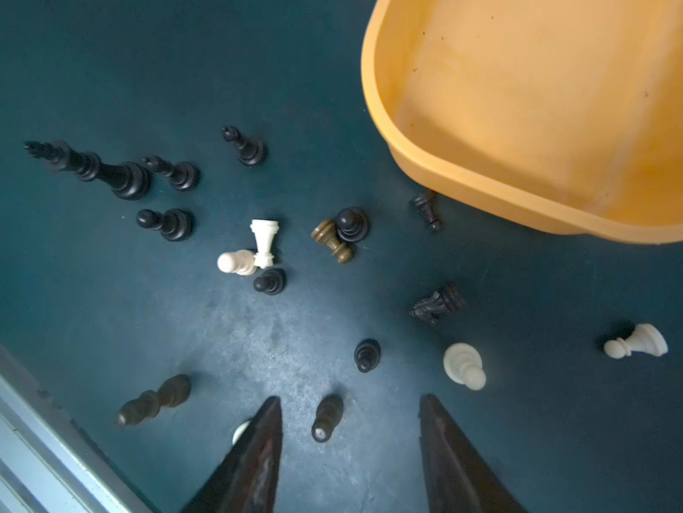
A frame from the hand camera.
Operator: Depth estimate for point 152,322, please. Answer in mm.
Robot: 203
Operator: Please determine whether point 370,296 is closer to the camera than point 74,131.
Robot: Yes.
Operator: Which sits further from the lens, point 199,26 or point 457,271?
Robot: point 199,26
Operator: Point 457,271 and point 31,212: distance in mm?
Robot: 320
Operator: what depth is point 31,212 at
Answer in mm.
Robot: 222
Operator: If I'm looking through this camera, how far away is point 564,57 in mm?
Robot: 179
